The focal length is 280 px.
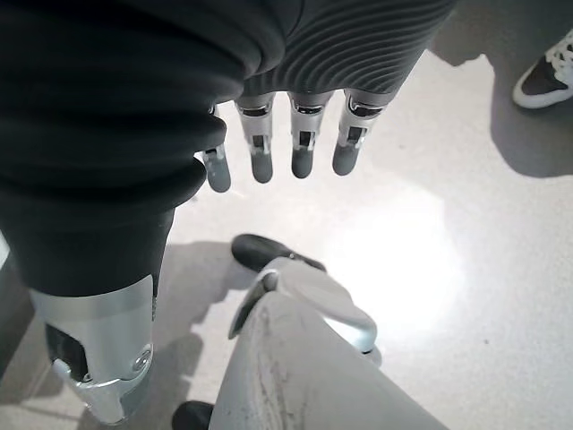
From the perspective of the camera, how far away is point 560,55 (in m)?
0.458

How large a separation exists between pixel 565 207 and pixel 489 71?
0.301m

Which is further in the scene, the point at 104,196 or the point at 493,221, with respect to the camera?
the point at 493,221

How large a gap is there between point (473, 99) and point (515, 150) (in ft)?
0.413

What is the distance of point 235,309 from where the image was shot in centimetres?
52.3

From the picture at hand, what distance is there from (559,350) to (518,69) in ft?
1.776

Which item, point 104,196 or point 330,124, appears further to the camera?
point 330,124

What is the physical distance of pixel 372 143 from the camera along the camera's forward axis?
1.768 ft

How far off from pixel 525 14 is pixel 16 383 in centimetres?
123.2

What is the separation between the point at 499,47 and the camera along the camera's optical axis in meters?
0.548

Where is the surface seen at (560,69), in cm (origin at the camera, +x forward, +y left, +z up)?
(45.9, -47.4, 25.2)

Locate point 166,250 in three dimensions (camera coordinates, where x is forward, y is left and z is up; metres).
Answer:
(0.531, 0.225, -0.064)

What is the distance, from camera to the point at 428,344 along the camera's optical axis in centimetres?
50.4

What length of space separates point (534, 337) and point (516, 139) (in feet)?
1.217

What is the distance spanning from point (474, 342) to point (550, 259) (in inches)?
8.31

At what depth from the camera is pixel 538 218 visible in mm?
517

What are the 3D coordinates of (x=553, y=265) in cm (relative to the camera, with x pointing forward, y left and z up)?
(50.8, -50.4, -9.0)

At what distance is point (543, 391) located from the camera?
488mm

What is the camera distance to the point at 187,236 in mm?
533

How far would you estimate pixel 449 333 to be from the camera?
1.653 feet

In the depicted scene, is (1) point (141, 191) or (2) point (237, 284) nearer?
(1) point (141, 191)
